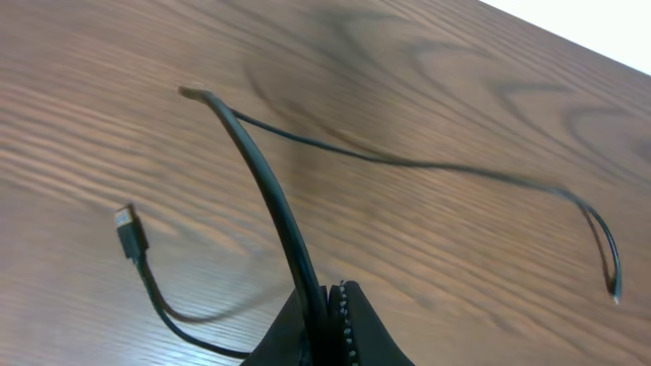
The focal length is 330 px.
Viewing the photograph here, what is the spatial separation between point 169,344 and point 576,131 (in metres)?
0.47

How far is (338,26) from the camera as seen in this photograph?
34.5 cm

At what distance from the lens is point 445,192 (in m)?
0.34

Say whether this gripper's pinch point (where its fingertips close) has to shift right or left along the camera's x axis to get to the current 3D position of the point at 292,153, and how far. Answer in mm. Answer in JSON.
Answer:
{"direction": "left", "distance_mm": 33}

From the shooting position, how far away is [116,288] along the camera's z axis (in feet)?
0.87

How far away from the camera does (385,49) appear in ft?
1.15

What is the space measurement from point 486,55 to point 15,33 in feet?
1.51

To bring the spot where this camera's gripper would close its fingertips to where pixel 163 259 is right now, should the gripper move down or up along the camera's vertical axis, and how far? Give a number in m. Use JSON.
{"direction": "down", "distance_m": 0.031}

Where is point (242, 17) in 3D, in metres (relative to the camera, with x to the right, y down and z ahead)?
(-0.085, -0.164, 0.326)

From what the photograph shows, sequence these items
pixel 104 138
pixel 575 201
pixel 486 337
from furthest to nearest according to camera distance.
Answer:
pixel 575 201, pixel 486 337, pixel 104 138

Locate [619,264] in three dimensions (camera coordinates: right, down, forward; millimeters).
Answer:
(323, 90, 362)

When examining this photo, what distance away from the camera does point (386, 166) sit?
32.9 cm

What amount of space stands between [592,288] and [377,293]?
242 mm

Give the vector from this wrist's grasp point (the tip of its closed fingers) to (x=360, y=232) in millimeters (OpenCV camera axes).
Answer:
(31, 13, 217)

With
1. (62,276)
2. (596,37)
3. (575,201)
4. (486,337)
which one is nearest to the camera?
(62,276)

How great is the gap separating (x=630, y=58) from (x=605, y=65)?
0.03m

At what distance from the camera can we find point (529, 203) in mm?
353

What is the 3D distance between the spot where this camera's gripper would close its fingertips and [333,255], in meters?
0.21

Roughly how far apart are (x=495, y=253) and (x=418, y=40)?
0.24 m

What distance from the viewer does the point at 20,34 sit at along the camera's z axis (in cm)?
28.5

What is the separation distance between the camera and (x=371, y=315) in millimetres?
72

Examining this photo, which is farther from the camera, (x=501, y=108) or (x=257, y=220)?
(x=501, y=108)

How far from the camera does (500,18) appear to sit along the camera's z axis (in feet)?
1.27

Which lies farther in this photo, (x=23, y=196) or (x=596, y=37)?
(x=596, y=37)

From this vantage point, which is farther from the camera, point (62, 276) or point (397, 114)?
point (397, 114)

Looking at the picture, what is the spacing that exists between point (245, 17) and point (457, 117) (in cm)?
24.1

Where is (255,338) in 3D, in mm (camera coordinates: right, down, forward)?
(-62, 132, 280)
